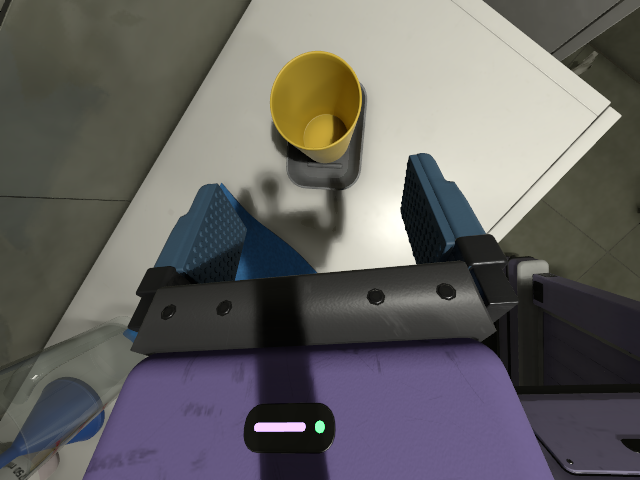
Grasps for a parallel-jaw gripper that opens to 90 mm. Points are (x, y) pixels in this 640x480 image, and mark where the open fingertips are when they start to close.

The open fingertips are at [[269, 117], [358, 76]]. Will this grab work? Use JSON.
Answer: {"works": true}

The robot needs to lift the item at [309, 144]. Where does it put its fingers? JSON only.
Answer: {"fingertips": [[292, 153], [361, 128]]}

